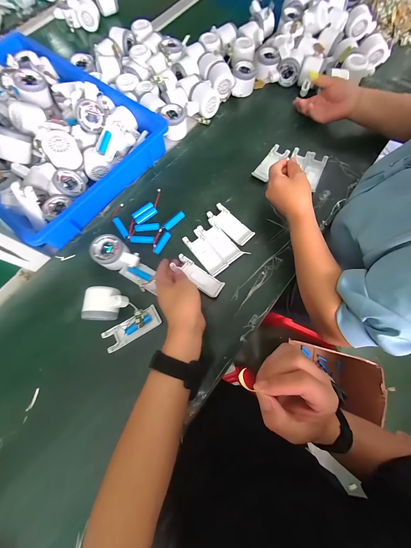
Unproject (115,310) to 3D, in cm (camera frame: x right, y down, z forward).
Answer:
(-15.8, 6.4, 37.4)

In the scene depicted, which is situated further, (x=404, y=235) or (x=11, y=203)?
(x=11, y=203)

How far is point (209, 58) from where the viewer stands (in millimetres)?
554

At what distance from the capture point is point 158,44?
0.56 meters

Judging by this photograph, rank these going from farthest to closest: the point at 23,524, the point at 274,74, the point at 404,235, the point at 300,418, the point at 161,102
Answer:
the point at 274,74 → the point at 161,102 → the point at 23,524 → the point at 404,235 → the point at 300,418

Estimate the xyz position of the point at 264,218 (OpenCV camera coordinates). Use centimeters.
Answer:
(12.7, -12.1, 45.3)

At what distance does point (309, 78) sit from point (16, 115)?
0.65 meters

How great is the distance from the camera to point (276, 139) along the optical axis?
51.6cm

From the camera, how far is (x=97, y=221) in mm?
453

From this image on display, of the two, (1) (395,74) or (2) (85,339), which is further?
(1) (395,74)

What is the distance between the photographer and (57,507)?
35.4 centimetres

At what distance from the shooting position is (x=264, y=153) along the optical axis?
49.4 centimetres

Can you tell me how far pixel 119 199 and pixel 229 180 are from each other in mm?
248

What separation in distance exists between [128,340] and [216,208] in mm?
316

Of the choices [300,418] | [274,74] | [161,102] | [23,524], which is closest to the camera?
[300,418]

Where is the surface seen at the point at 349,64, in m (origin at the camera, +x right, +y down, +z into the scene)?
(0.360, -0.526, 0.519)

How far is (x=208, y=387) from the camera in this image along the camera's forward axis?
0.37 metres

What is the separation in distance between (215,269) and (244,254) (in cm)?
6.5

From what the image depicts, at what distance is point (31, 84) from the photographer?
0.46 metres

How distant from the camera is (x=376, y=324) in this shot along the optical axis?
27.2 cm

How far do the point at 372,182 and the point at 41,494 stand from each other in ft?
2.56

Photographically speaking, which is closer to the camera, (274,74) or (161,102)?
(161,102)

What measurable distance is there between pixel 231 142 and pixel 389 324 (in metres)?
0.49
